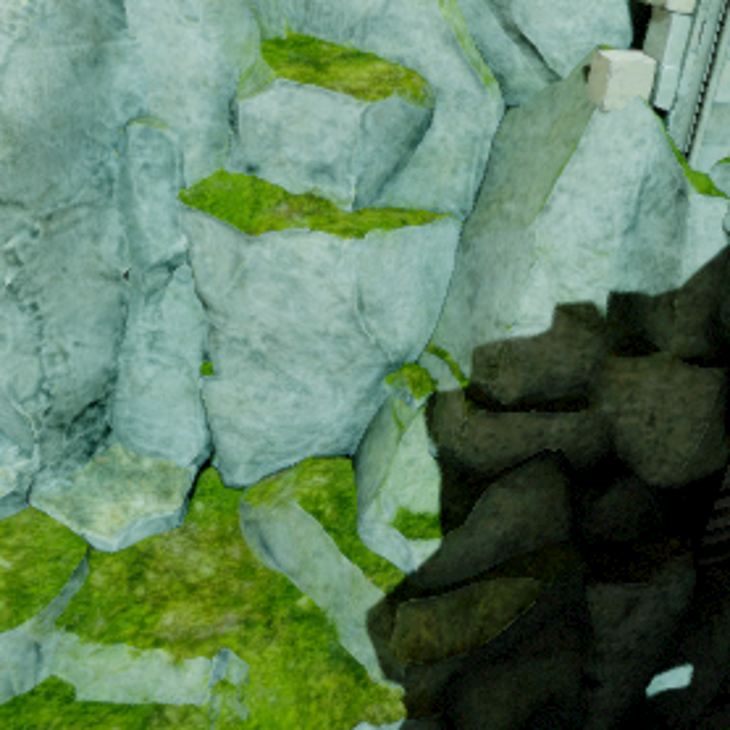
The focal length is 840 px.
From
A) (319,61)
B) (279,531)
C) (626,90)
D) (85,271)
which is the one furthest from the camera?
(279,531)

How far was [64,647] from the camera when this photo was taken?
8724 millimetres

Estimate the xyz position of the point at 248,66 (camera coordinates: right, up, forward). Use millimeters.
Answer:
(-1079, 2894, 8211)

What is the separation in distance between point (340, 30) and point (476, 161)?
1870 millimetres

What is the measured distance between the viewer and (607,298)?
26.0 feet

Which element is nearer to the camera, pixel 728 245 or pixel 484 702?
pixel 728 245

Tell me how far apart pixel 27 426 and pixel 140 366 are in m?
1.17

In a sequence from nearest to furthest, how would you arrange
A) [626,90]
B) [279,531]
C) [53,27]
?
1. [626,90]
2. [53,27]
3. [279,531]

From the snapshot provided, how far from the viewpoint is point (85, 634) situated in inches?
343

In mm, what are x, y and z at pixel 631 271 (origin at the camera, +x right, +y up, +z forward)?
(2631, 919, 7917)

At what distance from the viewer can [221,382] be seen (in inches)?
364

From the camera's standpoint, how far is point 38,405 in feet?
28.6

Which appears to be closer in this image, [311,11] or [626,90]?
[626,90]

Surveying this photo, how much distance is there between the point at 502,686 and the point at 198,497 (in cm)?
386

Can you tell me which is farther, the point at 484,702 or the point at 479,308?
the point at 484,702

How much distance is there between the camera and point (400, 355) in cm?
871

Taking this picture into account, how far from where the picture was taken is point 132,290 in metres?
9.12

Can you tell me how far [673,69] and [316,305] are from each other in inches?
156

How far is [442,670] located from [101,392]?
4.39 metres

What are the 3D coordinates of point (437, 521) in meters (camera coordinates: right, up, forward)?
(0.77, -1.50, 8.57)

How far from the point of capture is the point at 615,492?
8.76 metres

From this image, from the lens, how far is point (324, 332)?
27.6 ft

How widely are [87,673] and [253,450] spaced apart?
243cm
